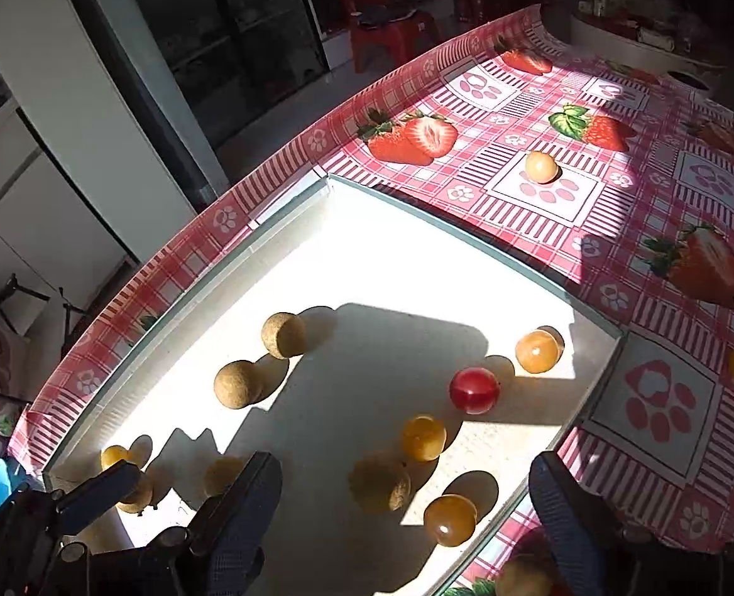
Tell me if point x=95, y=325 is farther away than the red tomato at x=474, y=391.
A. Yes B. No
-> A.
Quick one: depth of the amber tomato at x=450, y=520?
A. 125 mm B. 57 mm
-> A.
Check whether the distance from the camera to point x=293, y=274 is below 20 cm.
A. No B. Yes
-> A.
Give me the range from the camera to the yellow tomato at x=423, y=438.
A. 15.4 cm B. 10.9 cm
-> A.
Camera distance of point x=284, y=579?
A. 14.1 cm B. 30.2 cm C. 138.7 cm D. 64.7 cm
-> A.
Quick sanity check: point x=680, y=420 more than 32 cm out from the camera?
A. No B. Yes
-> A.
